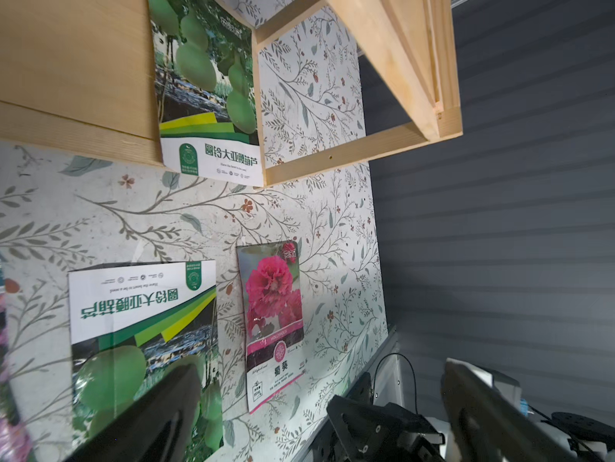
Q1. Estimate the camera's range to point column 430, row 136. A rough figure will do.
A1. Approximately 19 cm.

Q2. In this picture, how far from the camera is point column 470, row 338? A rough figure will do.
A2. Roughly 59 cm.

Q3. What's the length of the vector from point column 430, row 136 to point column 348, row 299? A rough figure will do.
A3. They're about 36 cm apart.

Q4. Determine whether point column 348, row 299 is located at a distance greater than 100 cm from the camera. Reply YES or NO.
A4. NO.

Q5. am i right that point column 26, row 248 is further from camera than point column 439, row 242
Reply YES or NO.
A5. NO.

